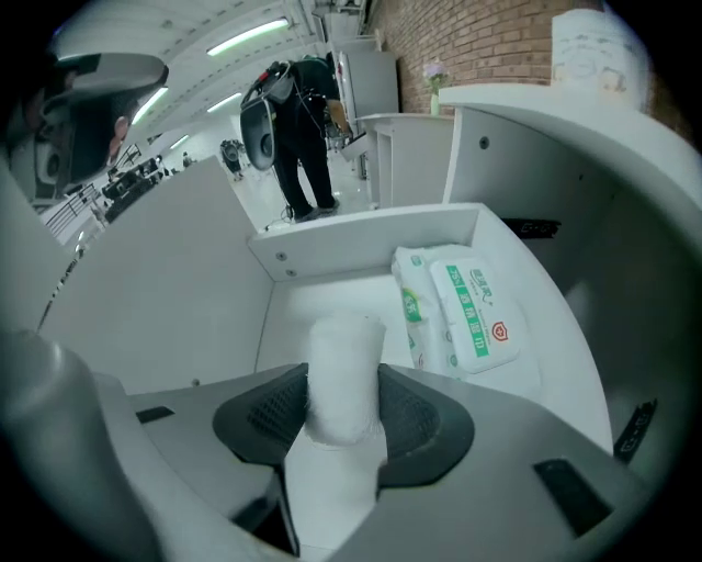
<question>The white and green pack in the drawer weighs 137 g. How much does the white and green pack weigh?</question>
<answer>137 g</answer>
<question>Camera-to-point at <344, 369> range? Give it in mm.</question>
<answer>95 millimetres</answer>
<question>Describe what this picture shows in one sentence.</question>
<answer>A gripper holds a white cylindrical object over an open white drawer with a pack of wipes inside, while a person in dark clothes stands in the background of a bright room.</answer>
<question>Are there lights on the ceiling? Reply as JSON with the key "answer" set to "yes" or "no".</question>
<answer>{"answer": "yes"}</answer>
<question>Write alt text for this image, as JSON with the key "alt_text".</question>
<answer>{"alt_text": "Fisheye view of a gripper holding a white cylinder above an open white drawer containing a white and green pack"}</answer>
